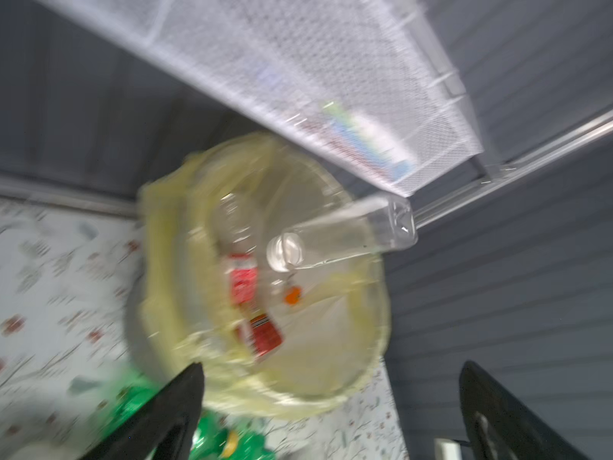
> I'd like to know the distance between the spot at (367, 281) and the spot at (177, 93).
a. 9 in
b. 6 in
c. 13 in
c.
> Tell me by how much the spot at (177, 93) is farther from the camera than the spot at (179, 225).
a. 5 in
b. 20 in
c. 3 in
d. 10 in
a.
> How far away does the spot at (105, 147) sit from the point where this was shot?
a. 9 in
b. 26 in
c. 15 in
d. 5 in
c.
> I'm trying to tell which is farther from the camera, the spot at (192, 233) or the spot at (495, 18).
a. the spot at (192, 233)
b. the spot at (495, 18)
b.
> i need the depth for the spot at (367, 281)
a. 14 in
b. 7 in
a.
